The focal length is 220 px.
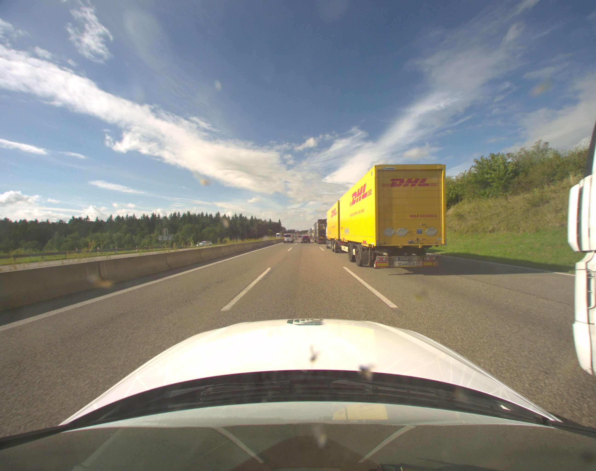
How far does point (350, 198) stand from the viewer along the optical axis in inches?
482

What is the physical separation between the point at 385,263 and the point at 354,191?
4.25 meters

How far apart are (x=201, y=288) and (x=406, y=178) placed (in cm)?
777

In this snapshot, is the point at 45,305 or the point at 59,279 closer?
the point at 45,305

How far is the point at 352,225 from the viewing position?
11675 millimetres

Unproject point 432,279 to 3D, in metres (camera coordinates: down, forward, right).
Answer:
(1.53, 7.60, 4.44)

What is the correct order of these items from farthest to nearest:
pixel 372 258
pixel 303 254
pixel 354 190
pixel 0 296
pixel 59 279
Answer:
pixel 303 254
pixel 354 190
pixel 372 258
pixel 59 279
pixel 0 296

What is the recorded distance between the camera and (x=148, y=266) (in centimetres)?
950

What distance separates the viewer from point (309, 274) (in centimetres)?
869

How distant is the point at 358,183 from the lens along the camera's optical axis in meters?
10.4

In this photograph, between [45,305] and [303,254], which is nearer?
[45,305]

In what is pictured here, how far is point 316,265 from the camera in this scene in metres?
11.4

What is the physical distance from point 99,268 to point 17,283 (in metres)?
2.10

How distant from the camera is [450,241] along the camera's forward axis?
21559 mm

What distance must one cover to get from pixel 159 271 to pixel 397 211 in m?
10.1

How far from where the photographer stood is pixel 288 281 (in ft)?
24.2

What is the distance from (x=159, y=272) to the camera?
31.5 feet

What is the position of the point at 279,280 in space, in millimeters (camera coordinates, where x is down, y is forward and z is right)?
(1565, 7730, -791)

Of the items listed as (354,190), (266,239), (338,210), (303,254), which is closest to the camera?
(354,190)

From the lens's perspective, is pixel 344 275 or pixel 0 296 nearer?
pixel 0 296

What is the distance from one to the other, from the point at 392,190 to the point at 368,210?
1190 millimetres

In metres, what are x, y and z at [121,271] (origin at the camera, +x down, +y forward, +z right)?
(1.33, 8.10, -6.58)

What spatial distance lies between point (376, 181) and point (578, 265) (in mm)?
6166
